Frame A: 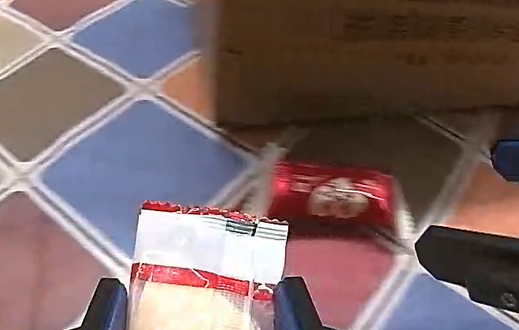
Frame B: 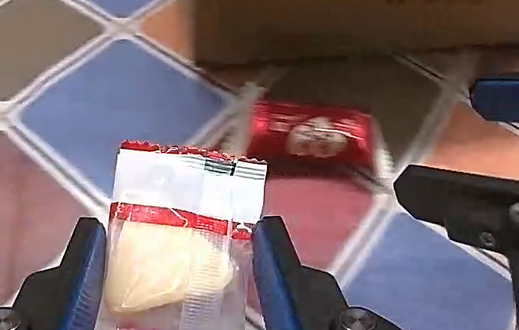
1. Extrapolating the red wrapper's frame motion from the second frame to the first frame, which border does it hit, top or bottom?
bottom
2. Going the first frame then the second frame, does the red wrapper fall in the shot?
no
